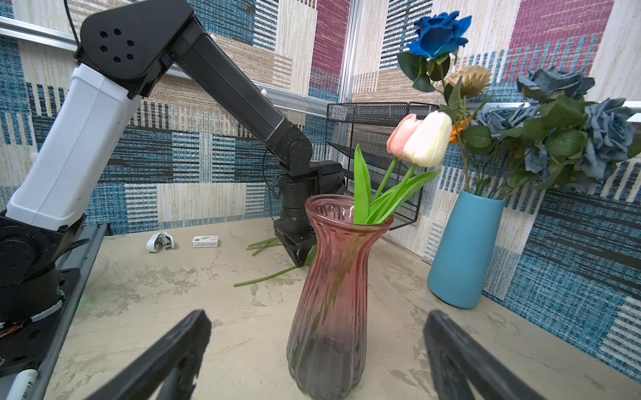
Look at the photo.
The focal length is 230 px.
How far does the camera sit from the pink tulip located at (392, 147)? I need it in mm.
249 mm.

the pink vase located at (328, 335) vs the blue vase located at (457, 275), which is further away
The blue vase.

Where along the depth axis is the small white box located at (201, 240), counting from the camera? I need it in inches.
22 in.

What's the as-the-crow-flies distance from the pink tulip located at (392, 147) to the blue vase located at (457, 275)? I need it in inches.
13 in.

